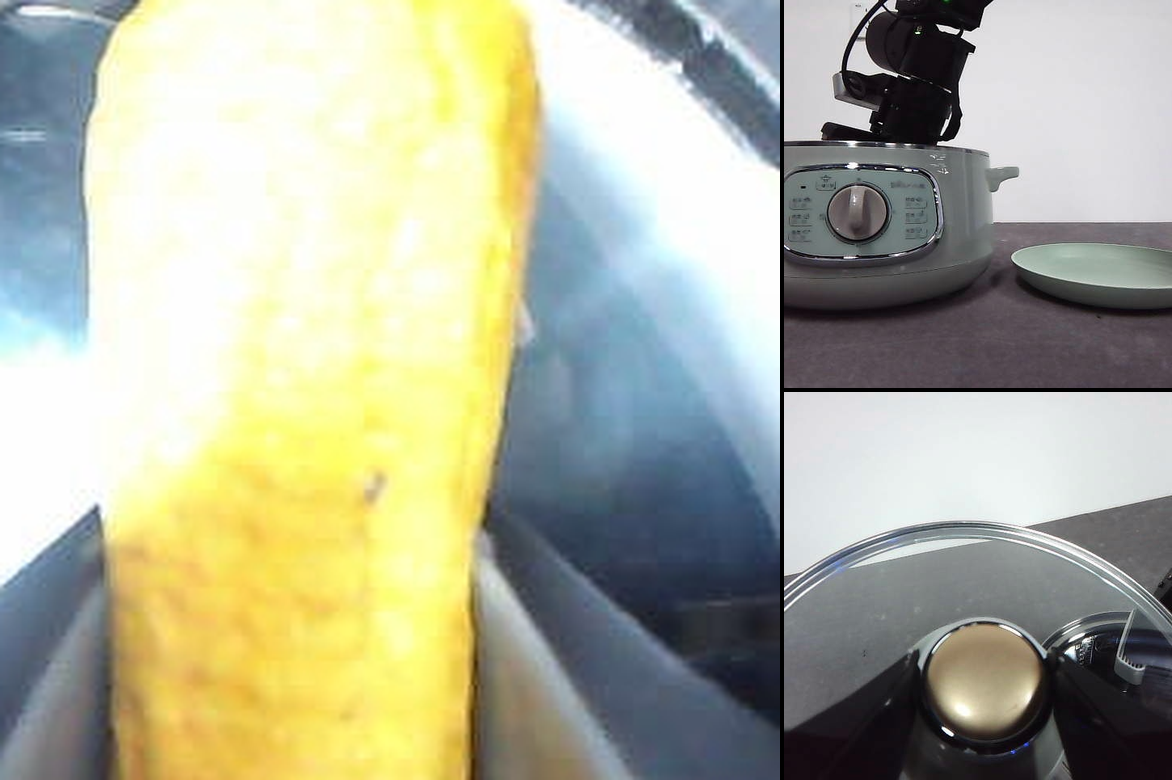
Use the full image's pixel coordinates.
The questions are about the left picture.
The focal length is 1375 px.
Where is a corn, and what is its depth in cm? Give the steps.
Position in the image: (313, 423)
Opposite edges: (102, 452), (493, 452)
Size in pixels = 493 − 102 = 391 px
Actual size ≈ 3.2 cm
Distance from the camera = focal length × actual size ÷ size in pixels = 1375 × 3.2 ÷ 391 = 11.3 cm
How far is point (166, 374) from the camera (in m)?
0.108
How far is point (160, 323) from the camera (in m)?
0.108
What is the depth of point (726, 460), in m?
0.176
